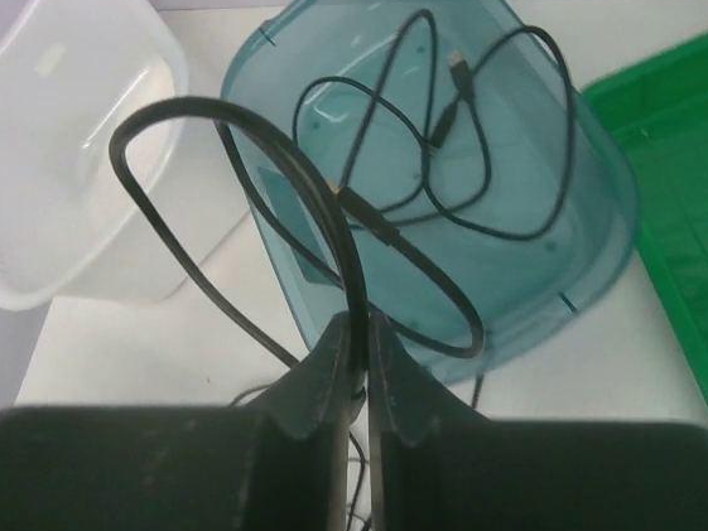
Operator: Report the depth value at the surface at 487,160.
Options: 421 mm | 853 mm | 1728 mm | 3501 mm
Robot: 421 mm
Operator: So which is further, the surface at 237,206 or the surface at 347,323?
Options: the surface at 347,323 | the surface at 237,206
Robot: the surface at 237,206
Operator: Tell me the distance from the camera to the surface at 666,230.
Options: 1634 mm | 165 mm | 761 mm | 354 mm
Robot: 354 mm
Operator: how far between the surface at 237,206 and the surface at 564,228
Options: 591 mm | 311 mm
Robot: 311 mm
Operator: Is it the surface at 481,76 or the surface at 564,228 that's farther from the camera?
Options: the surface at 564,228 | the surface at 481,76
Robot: the surface at 481,76
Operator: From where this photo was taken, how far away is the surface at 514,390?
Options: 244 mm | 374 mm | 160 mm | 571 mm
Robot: 374 mm
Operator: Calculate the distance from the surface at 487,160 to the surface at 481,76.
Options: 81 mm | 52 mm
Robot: 81 mm
